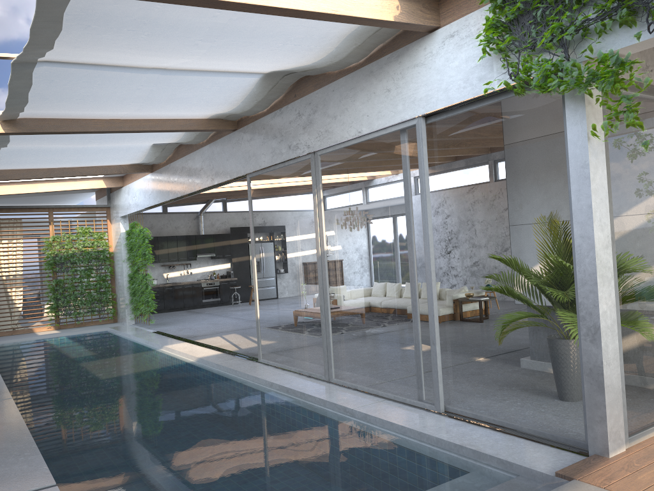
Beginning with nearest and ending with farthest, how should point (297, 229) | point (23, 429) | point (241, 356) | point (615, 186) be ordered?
point (615, 186)
point (23, 429)
point (297, 229)
point (241, 356)

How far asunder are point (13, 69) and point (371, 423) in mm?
4668

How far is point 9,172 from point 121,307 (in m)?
5.19

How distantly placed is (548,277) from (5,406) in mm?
5991

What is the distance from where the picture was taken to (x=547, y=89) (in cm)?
397

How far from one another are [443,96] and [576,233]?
172 cm

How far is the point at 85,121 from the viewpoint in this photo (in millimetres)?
7277

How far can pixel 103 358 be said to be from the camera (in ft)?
32.0

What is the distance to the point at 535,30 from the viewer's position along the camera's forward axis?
13.3ft

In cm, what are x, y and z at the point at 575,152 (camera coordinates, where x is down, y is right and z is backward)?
(-65, 173, -395)

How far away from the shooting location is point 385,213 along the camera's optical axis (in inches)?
225

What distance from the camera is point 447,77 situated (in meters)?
4.90

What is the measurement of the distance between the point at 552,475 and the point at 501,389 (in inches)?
41.0

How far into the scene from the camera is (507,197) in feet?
15.0

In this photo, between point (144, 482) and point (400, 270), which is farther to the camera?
point (400, 270)

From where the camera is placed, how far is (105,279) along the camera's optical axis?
1484cm

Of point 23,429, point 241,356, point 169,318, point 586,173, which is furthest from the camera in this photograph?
point 169,318

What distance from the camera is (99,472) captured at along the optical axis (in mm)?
4439

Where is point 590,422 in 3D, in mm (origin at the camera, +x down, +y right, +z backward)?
(1234, 1841, -3957)

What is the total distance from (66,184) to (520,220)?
11.7 meters

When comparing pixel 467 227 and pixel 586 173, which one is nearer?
pixel 586 173

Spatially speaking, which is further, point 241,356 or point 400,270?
point 241,356

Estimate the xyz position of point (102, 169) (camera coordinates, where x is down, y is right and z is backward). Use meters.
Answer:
(-1.52, -4.52, -11.40)
